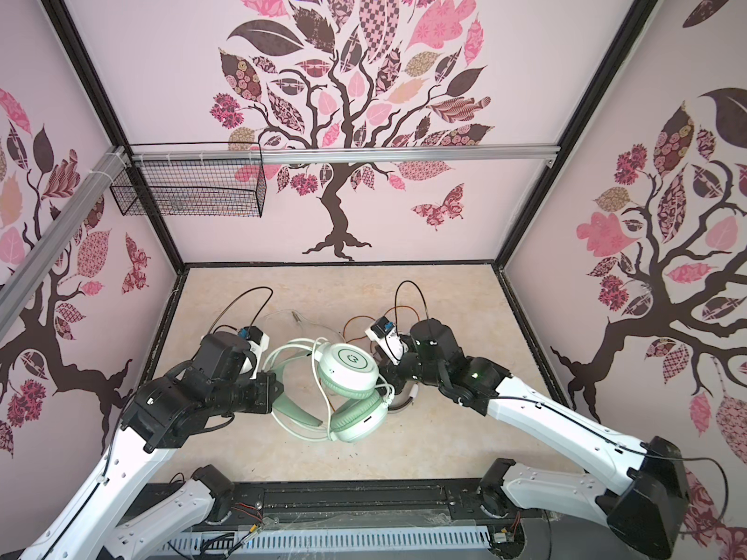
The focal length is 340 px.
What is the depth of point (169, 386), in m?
0.44
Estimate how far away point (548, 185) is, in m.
1.00
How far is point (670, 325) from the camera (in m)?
0.67
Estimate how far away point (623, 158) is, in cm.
76.6
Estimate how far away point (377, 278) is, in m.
1.20
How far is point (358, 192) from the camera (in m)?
1.06
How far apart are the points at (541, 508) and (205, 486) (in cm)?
60.9
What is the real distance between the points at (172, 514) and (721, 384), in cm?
96.4
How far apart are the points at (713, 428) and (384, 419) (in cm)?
59.7
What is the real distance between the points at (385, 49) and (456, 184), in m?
0.45
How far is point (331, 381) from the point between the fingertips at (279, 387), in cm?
18.1
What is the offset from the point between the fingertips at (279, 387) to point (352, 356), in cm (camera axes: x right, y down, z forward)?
13.5, -7.9, -10.7
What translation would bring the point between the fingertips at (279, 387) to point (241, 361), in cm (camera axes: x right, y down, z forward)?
-3.2, -8.4, -17.4
